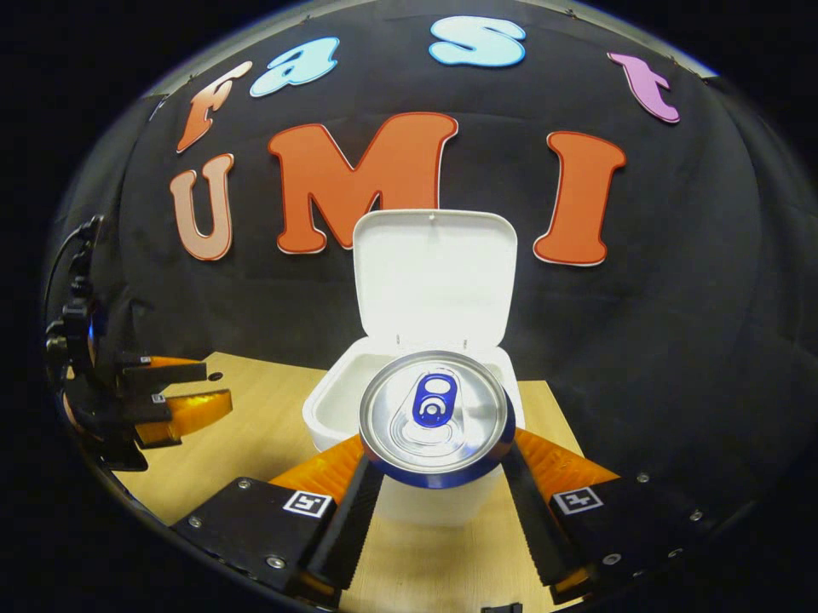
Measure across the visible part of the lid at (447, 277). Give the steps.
True size ≈ 18.3 cm
Opposite edges: (355, 272), (512, 281)
Size in pixels = √((512 - 355)² + (281 - 272)²) = 157 px
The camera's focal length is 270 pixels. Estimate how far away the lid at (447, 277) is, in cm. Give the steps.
Depth = focal length × true size / size in pixels = 270 × 18.3 / 157 = 31.5 cm
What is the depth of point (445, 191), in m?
0.408
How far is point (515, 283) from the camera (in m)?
0.499
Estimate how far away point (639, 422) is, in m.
0.494
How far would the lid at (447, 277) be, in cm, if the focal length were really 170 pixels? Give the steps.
Depth = focal length × true size / size in pixels = 170 × 18.3 / 157 = 19.8 cm
